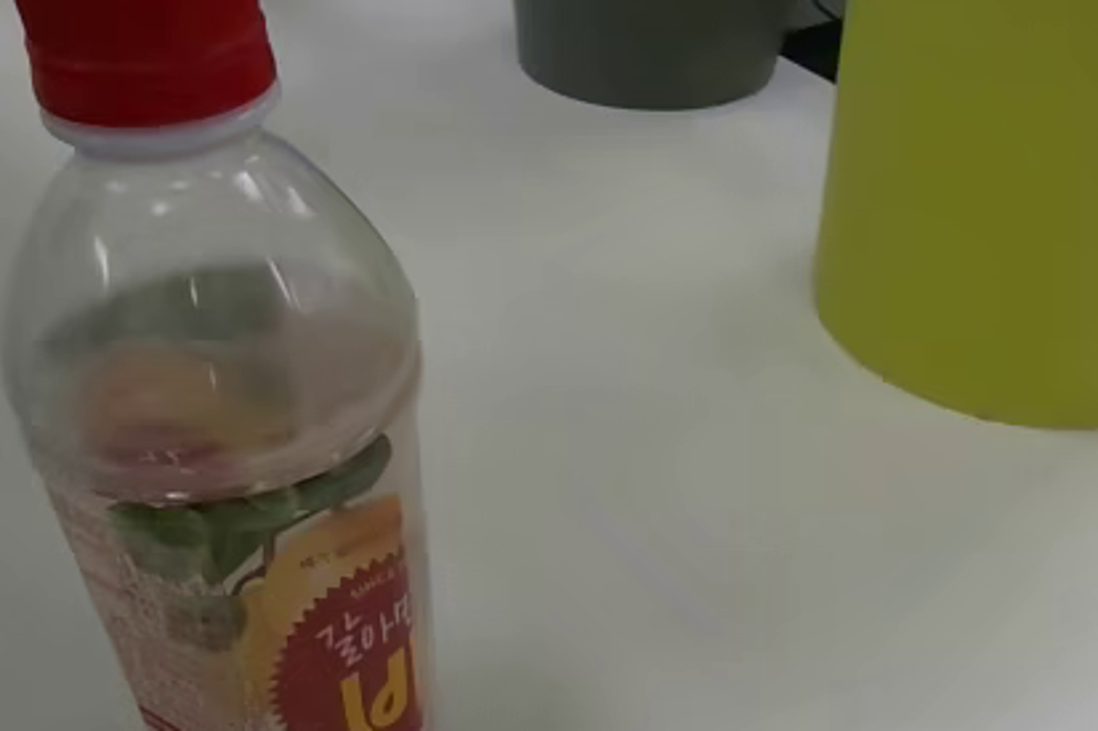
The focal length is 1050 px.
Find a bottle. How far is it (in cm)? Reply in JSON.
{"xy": [219, 389], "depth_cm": 14.7}
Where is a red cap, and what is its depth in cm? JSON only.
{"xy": [112, 6], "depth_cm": 12.2}
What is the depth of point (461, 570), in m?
0.336
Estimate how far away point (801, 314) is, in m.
0.440
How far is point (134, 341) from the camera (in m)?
0.145
